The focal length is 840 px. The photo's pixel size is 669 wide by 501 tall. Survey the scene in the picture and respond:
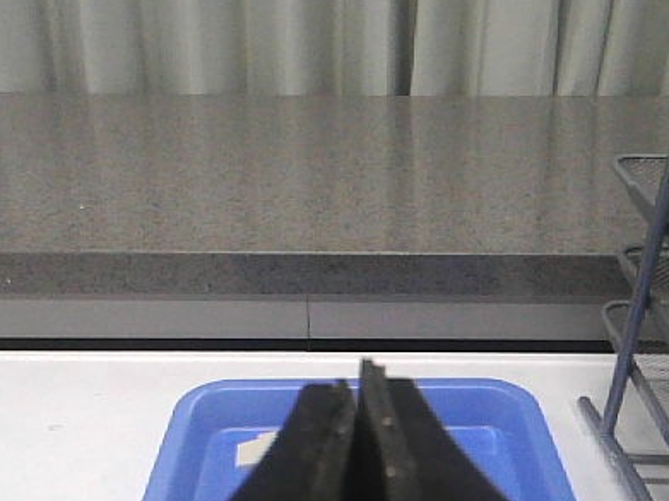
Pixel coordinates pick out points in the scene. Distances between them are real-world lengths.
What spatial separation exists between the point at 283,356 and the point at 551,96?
0.742m

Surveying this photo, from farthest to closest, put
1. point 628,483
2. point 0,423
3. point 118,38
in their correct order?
point 118,38 → point 0,423 → point 628,483

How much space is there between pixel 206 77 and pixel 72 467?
0.812 meters

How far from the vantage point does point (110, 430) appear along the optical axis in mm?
641

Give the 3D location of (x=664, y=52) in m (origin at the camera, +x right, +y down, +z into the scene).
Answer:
(0.514, -0.309, 1.297)

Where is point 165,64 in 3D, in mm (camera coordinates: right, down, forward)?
(-265, -292, 1321)

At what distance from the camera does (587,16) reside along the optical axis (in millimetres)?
1223

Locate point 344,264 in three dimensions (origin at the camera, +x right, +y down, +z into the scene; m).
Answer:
(0.009, 0.012, 0.714)

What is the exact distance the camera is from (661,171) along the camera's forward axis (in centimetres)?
60.6

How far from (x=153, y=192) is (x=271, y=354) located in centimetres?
23.4

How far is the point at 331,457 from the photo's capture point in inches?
3.76

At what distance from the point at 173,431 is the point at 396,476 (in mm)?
522

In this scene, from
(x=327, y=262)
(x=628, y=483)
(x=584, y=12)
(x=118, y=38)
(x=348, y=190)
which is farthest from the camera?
(x=118, y=38)

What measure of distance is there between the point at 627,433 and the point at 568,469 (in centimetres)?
5.9

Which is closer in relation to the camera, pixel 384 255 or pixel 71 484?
pixel 71 484

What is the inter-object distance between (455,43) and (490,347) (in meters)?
0.670

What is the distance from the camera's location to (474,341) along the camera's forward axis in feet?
2.449

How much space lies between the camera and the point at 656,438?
1.988 ft

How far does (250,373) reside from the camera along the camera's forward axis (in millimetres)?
714

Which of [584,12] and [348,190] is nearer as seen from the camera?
[348,190]

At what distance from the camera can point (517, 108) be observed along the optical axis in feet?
3.984

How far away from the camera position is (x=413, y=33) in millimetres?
1271

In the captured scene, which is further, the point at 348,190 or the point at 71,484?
the point at 348,190
